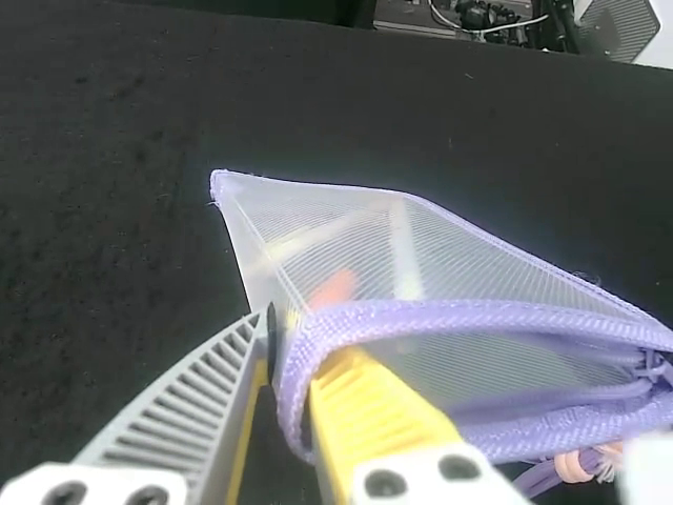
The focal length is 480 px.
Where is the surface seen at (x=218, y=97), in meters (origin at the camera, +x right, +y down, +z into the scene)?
(-0.072, -0.101, 0.325)

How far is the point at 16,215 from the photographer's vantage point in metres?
0.273

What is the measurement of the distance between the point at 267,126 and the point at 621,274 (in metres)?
0.241

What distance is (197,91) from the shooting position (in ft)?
1.068

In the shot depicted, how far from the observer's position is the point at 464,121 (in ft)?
1.104

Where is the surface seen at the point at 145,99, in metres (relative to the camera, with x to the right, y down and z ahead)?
(-0.118, -0.097, 0.318)

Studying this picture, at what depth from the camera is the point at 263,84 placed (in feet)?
1.095

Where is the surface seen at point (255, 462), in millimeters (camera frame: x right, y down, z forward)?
(-33, 104, 230)

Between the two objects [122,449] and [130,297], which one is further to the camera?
[130,297]

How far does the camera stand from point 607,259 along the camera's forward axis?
0.972ft

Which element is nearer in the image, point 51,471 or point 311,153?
point 51,471

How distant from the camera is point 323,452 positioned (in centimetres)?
9.4

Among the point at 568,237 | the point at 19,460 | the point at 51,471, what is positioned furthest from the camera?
the point at 568,237

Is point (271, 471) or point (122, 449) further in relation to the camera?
point (271, 471)

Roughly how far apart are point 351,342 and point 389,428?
2.6 centimetres

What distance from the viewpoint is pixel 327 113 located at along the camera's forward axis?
329 mm

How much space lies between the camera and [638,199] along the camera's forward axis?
319 millimetres

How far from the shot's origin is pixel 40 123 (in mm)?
301

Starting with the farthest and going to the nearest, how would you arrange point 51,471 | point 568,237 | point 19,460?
point 568,237
point 19,460
point 51,471

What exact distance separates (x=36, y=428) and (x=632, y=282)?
335 mm

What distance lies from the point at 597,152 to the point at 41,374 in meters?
0.368

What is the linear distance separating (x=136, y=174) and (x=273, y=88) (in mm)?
111

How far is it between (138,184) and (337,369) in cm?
22.5
